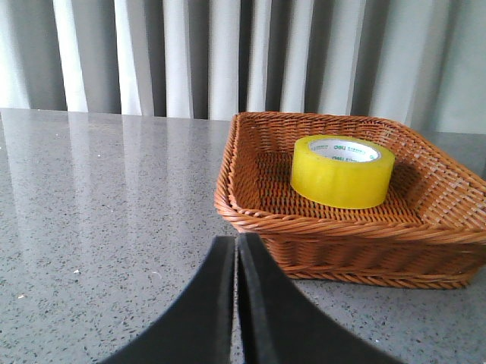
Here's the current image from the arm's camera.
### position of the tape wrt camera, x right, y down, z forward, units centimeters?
(10.5, 0.5, 39.5)

